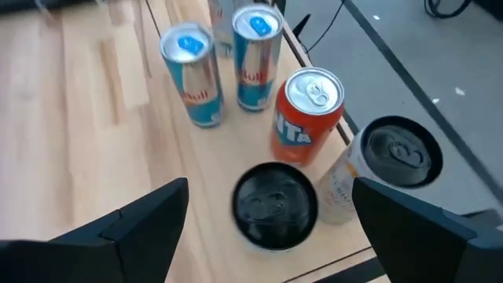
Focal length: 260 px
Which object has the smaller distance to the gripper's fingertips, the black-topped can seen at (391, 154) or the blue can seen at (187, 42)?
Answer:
black-topped can
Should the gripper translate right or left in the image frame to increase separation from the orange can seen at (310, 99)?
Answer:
left
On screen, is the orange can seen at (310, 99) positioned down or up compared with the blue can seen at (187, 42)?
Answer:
down
